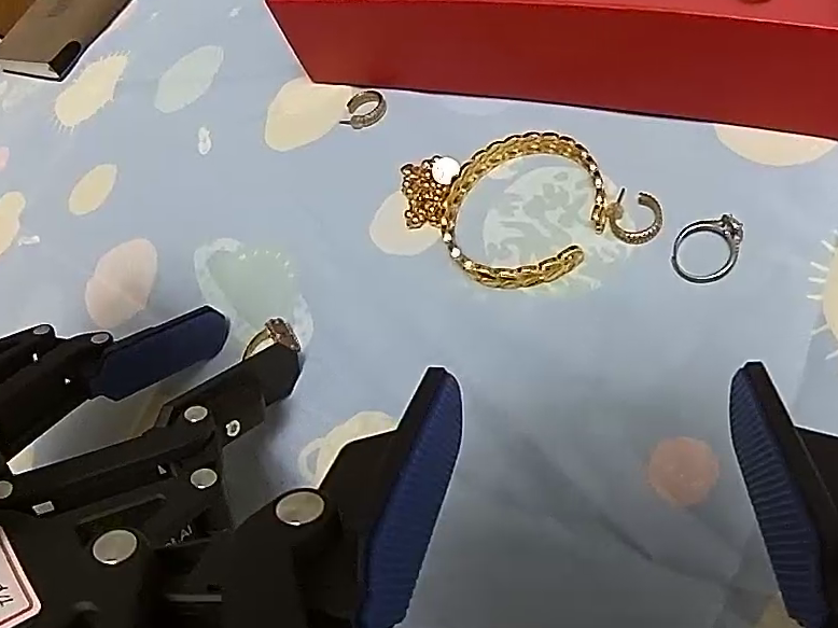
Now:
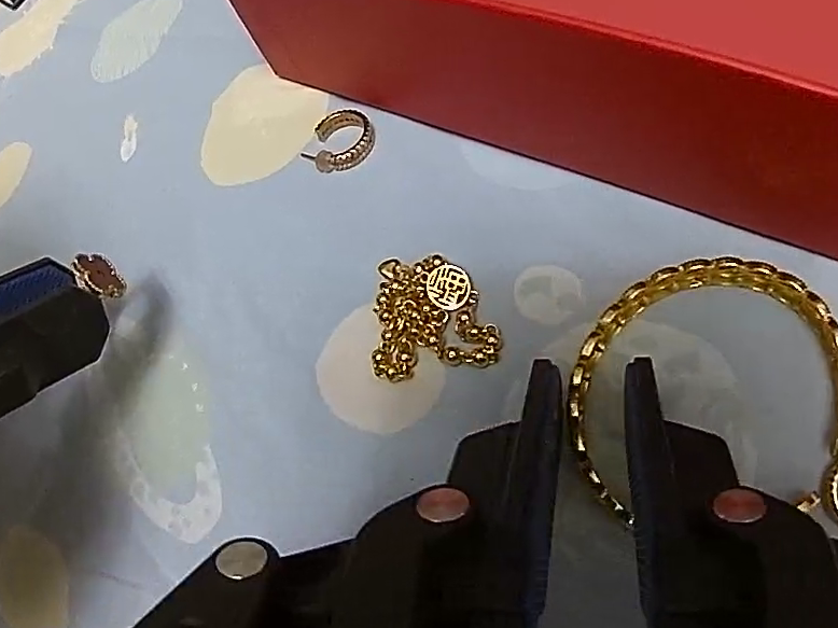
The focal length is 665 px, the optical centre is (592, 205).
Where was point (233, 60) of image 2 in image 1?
[275, 80]
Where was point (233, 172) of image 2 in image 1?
[291, 141]
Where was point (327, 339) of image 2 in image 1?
[374, 215]
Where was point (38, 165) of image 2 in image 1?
[125, 174]
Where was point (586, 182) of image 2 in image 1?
[518, 104]
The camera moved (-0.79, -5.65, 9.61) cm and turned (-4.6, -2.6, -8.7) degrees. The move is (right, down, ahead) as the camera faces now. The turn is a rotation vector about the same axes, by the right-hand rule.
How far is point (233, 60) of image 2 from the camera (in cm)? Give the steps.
In image 1: (275, 80)
Lens distortion: too large to triangulate
Estimated depth ≈ 19.3 cm
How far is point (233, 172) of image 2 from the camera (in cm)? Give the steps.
In image 1: (291, 141)
Lens distortion: too large to triangulate
Estimated depth ≈ 16.8 cm
